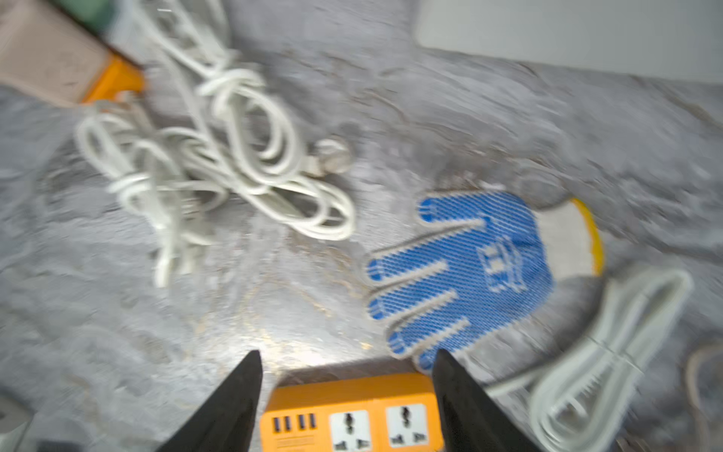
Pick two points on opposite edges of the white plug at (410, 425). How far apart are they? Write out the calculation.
Real size ≈ 3.6 cm
Edge pixels: (387, 428), (427, 423)
Size in pixels = √((427 - 387)² + (428 - 423)²) = 40 px
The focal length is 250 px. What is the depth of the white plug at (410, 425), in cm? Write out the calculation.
Distance = focal length · real size / size in pixels = 250 · 3.6 / 40 = 22.5 cm
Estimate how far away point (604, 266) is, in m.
0.249
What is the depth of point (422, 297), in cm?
24.2
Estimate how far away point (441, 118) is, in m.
0.247
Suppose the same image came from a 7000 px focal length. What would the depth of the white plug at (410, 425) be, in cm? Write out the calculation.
Distance = focal length · real size / size in pixels = 7000 · 3.6 / 40 = 630.0 cm
